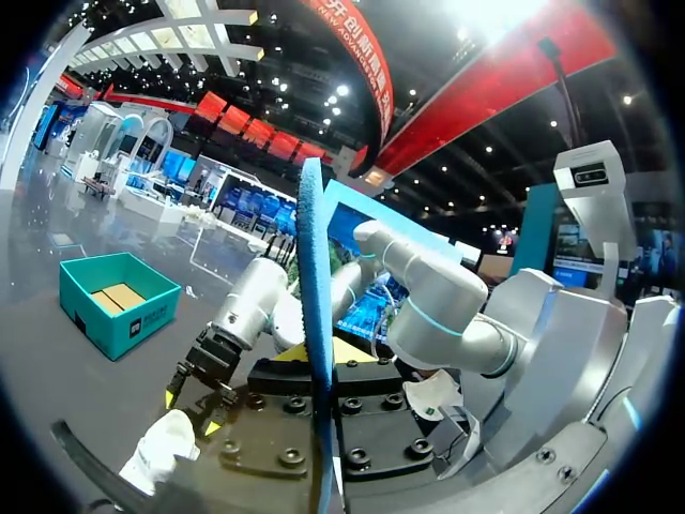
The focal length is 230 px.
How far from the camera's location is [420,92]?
4107mm

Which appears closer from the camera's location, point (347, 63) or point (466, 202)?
point (347, 63)

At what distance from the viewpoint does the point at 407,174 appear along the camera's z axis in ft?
24.410

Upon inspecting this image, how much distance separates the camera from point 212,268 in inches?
145.51

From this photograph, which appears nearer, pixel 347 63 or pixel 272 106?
pixel 347 63

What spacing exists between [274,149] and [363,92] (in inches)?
146.95

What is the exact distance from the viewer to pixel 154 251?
112.40 inches

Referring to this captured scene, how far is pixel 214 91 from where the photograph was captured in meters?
5.495

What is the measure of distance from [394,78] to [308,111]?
309.7 cm

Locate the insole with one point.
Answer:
[314, 300]

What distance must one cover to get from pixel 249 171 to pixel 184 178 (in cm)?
223.9

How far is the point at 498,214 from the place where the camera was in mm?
6472

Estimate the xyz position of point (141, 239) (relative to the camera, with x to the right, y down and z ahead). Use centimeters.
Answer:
(-337.8, -29.8, 288.8)

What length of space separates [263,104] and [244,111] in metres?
0.738

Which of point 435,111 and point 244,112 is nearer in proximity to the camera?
point 435,111

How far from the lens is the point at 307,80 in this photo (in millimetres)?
4754

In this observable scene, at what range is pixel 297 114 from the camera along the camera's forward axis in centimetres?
643.4

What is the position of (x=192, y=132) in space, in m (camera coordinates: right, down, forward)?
(-4.965, -4.315, 5.851)
